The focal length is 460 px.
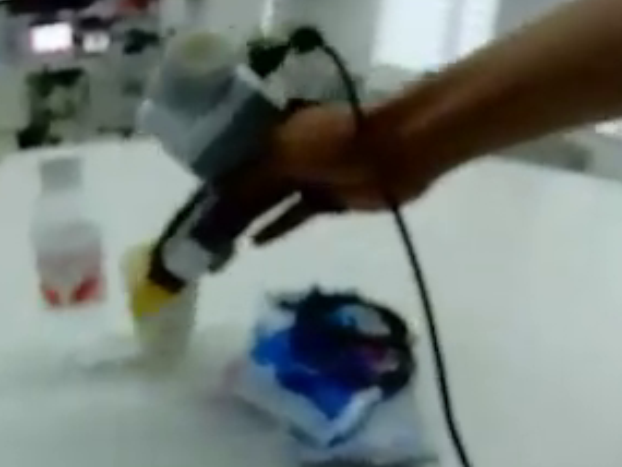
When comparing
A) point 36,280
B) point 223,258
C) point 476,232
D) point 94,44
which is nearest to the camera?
point 223,258

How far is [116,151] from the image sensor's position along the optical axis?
976 mm

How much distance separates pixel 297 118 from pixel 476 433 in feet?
0.886

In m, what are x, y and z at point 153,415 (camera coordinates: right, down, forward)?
(-0.114, 0.129, 0.304)

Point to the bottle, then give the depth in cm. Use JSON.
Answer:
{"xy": [66, 241], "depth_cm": 29.6}

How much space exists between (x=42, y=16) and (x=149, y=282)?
3.228 m

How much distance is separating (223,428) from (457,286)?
36.3 cm

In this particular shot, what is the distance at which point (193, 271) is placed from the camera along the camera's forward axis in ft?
0.931

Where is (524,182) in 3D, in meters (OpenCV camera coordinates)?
(0.616, -0.172, 1.248)

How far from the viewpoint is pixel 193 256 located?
277mm

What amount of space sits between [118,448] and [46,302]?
0.409ft

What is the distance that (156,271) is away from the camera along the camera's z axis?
28.8 cm

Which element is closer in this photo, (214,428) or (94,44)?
(214,428)

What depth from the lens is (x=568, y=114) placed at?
8.25 inches

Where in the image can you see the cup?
(160, 319)

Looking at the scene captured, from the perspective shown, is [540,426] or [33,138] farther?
[33,138]

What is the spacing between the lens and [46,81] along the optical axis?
12.478 ft

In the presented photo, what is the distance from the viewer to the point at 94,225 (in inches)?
12.59

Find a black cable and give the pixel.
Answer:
[439,367]

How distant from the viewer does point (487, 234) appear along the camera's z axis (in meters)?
0.761
